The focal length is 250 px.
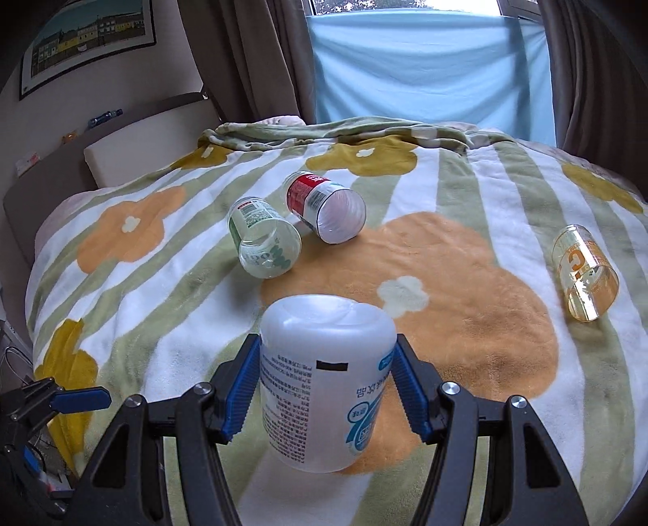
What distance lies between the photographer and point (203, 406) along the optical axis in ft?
0.213

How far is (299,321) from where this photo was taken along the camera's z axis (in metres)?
0.092

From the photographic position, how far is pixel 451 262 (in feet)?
0.710

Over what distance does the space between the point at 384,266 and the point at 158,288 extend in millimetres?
276

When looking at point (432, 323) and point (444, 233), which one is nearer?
point (432, 323)

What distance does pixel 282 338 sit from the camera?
0.086 meters

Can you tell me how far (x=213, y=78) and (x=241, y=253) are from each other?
3.890 ft

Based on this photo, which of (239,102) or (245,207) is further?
(239,102)

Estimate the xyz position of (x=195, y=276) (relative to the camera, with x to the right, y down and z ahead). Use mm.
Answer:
(-157, 0, 277)

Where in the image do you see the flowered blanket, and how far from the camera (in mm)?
(465, 331), 157 mm

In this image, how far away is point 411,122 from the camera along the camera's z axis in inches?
21.18

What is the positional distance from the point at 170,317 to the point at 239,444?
0.160 metres

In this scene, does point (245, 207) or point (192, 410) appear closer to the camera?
point (192, 410)

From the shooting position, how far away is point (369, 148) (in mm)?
499

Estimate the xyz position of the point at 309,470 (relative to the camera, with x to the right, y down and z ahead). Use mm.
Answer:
(-7, 90, 90)

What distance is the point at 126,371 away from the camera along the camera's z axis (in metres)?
0.172

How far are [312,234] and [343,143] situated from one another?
1.357ft

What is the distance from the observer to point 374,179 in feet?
1.270
